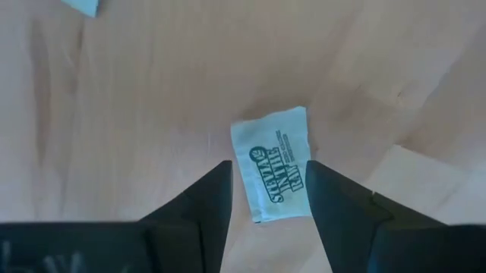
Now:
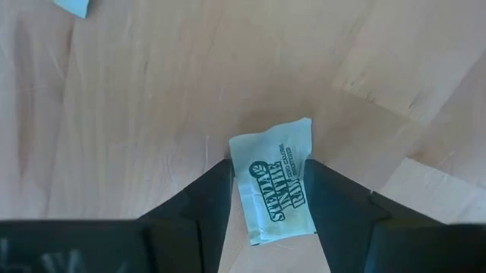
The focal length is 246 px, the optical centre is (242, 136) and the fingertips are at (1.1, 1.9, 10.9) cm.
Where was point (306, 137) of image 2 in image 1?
[302, 125]
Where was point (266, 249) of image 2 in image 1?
[268, 226]
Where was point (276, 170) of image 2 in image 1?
[274, 155]
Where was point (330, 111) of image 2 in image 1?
[324, 100]
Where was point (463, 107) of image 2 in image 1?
[445, 99]
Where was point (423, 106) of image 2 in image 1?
[409, 97]
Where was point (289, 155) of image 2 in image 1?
[286, 142]
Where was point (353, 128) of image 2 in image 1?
[344, 116]
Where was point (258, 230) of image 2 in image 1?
[259, 209]
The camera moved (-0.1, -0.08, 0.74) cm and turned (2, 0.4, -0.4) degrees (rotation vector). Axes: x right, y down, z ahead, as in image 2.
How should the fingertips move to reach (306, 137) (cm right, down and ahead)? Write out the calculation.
Match in image 1: (302, 125)
Lens distortion: small
Corrected for the turn = (302, 125) rotated by (-2, -0.4, 0.4) degrees = (300, 134)
Parallax in x = 300 - 306 = -6 px, too small to triangulate
Estimated depth ≈ 9.4 cm
Right of the camera = (x - centre x) * depth / focal length = (306 - 242) * 9.4 / 246 = 2.4 cm
Down from the camera = (y - centre y) * depth / focal length = (137 - 136) * 9.4 / 246 = 0.0 cm
From the fingertips = (right, down, depth) - fingertips = (2.4, 0.0, 9.4) - (1.1, 1.9, 10.9) = (1.3, -1.9, -1.5) cm
Would the fingertips close on that exact spot? no
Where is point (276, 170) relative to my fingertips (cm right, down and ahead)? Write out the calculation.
Match in image 1: (274, 155)
Lens distortion: small
Corrected for the turn = (274, 155) rotated by (-2, -0.4, 0.4) degrees = (272, 164)
Parallax in y = 164 - 170 = -6 px, too small to triangulate
Estimated depth ≈ 9.8 cm
Right of the camera = (x - centre x) * depth / focal length = (276 - 242) * 9.8 / 246 = 1.4 cm
Down from the camera = (y - centre y) * depth / focal length = (170 - 136) * 9.8 / 246 = 1.4 cm
From the fingertips = (right, down, depth) - fingertips = (1.4, 1.4, 9.8) - (1.1, 1.9, 10.9) = (0.3, -0.5, -1.1) cm
Would the fingertips close on that exact spot? yes
